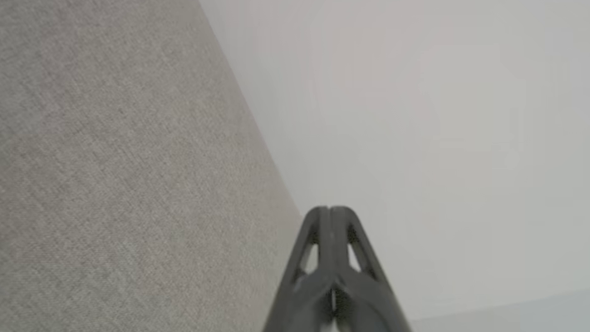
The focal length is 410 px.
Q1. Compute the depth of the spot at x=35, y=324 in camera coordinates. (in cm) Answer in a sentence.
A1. The distance from the camera to the spot at x=35, y=324 is 17.0 centimeters.

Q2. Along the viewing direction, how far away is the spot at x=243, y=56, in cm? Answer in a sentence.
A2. The depth of the spot at x=243, y=56 is 58.0 centimeters.

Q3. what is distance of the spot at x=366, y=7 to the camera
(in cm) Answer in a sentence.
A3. In camera coordinates, the spot at x=366, y=7 has a depth of 51.5 centimeters.

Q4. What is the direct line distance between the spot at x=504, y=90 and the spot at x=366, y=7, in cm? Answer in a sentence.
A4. Between the spot at x=504, y=90 and the spot at x=366, y=7, the distance is 21.9 centimeters.

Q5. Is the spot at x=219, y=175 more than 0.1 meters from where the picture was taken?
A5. yep

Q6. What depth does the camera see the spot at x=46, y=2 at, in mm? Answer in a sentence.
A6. In this image, the depth of the spot at x=46, y=2 is roughly 213 millimeters.

